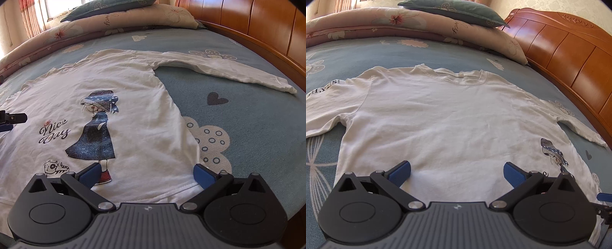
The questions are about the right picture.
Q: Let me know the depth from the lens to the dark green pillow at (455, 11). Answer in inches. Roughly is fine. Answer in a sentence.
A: It's 26 inches away.
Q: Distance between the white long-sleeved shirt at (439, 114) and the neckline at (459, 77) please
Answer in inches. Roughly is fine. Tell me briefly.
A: Roughly 7 inches.
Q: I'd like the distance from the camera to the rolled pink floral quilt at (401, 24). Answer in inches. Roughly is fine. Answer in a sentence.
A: That's 22 inches.
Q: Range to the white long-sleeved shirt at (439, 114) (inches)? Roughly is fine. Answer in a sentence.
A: Its depth is about 9 inches.
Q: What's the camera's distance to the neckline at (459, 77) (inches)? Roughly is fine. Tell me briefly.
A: 14 inches or so.
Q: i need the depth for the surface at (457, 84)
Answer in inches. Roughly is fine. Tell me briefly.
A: Estimated at 13 inches.
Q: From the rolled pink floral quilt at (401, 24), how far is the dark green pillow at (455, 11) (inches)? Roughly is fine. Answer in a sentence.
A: They're about 13 inches apart.
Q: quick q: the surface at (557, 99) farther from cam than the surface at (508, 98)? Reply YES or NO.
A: YES
